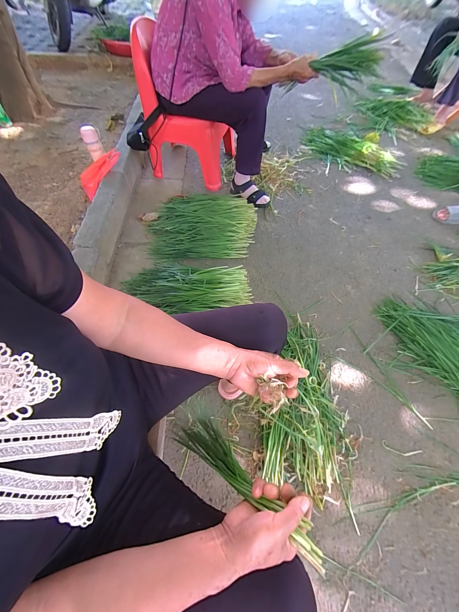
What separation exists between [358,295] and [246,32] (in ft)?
3.848

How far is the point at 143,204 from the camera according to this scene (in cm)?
124.2

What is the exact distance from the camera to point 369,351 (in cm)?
86.2

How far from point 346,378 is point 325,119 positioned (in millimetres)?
1824

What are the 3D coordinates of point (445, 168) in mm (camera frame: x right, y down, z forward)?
(1242, -788, 1391)

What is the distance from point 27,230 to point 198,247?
33.84 inches

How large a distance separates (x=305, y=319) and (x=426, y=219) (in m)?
0.920

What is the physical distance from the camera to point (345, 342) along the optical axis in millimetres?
874

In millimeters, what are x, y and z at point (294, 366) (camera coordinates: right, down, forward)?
(101, 94, 373)

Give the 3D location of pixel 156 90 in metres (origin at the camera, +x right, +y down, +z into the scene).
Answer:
(-0.315, -0.933, 1.049)

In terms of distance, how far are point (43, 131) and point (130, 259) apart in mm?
1317

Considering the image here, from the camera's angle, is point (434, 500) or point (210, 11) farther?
point (210, 11)

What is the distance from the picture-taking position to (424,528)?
63.0 centimetres

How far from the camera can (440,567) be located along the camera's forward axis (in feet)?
1.945

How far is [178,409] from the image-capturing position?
74.7 cm

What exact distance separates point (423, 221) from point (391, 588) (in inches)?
55.56

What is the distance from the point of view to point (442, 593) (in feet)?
1.869

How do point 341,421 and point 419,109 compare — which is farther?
point 419,109

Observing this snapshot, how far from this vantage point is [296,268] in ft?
3.410

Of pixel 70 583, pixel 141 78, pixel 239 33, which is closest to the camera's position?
pixel 70 583

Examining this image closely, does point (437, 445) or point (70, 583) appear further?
point (437, 445)

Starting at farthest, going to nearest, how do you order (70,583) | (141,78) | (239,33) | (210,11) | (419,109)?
(419,109) → (141,78) → (239,33) → (210,11) → (70,583)

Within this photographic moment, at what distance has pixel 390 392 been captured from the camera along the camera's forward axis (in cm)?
79.5
